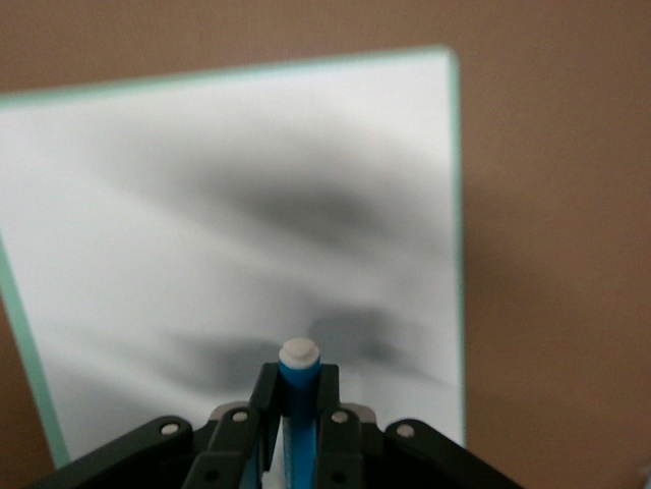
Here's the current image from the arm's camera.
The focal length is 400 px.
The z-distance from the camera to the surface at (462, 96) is 16.7 centimeters.
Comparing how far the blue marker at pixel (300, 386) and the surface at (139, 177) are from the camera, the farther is the surface at (139, 177).
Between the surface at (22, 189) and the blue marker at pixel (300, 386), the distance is 15.2 centimeters.
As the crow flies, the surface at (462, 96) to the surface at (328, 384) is 12.9 centimeters.
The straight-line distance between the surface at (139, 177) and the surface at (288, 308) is 8.9 centimeters.
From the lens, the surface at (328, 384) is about 14.0 centimeters away.
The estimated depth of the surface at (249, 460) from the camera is 9.7 centimeters.
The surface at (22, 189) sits 17.6 centimeters from the camera.
